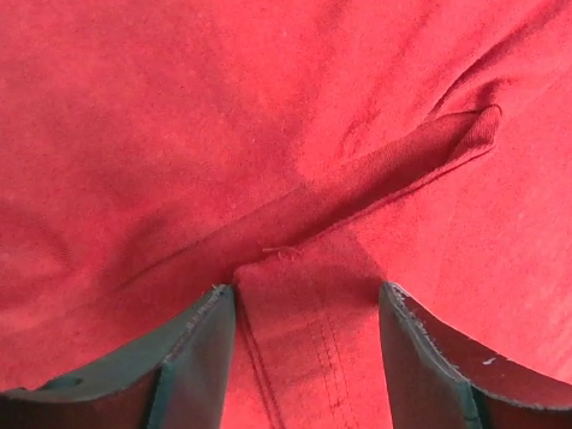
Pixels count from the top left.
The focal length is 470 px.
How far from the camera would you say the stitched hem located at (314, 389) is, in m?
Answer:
About 0.160 meters.
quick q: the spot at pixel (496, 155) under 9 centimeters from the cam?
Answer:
No.
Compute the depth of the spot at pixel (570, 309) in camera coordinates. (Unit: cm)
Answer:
About 19.0 centimeters.
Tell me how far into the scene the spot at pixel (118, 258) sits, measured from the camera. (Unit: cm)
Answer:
About 13.7 centimeters.
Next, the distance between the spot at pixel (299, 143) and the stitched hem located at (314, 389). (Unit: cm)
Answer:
About 8.4 centimeters.
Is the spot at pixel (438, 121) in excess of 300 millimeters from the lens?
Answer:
No.
